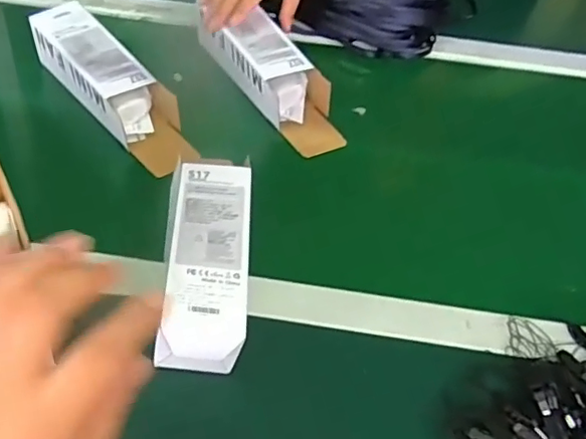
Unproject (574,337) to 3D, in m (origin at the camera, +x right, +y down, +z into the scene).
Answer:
(0.235, 0.104, 0.539)

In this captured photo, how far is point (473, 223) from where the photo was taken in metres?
0.74

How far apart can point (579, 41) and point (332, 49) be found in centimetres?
73.8

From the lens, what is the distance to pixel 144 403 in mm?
512

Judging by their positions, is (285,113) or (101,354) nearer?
(101,354)

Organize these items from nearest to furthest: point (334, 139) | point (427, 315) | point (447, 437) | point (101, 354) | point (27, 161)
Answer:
point (101, 354)
point (447, 437)
point (427, 315)
point (334, 139)
point (27, 161)

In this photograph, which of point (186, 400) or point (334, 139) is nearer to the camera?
point (186, 400)

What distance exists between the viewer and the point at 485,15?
1.15 metres

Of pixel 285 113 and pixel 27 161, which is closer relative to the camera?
pixel 285 113

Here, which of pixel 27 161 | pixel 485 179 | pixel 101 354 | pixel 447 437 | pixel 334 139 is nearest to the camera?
pixel 101 354

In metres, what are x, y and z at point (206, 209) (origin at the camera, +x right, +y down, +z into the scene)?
(-0.074, -0.008, 0.474)

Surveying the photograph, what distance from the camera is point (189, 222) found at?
1.501 feet

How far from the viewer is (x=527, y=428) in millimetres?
455

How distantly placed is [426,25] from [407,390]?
50.5cm

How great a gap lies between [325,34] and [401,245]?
30.2cm

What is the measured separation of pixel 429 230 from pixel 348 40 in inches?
10.73

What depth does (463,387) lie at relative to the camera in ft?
1.59

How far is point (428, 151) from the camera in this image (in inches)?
39.18

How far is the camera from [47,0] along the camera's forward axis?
2.500ft

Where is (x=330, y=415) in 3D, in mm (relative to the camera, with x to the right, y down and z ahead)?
(33, 188, 548)

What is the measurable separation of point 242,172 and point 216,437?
25.4 cm

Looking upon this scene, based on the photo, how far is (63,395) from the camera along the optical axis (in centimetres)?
20.0

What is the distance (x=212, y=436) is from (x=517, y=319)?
0.965ft
